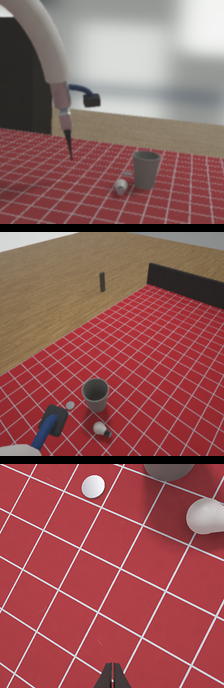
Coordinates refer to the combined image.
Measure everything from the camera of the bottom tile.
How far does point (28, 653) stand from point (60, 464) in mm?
203

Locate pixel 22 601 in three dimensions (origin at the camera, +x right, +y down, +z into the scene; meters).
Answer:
(-0.094, 0.027, 0.229)

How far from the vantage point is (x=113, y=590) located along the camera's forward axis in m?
0.21

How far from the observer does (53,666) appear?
0.21 meters

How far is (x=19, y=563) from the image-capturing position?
0.24 meters

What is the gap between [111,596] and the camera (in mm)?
209

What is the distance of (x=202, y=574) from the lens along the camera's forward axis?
0.636 ft

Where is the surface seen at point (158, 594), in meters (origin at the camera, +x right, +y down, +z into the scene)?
(0.043, 0.017, 0.200)

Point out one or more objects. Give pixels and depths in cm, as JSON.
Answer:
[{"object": "coin", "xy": [93, 487], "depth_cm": 22.6}, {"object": "bulb", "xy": [216, 518], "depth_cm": 17.2}]

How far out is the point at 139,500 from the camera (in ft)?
0.71

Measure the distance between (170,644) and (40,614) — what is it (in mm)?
130

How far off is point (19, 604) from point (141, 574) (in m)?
0.13

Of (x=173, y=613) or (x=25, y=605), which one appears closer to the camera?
(x=173, y=613)

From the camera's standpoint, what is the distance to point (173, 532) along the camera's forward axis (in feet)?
0.67

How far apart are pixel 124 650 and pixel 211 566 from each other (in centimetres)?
10.9

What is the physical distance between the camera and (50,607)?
221 millimetres

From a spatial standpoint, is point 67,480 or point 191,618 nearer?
point 191,618
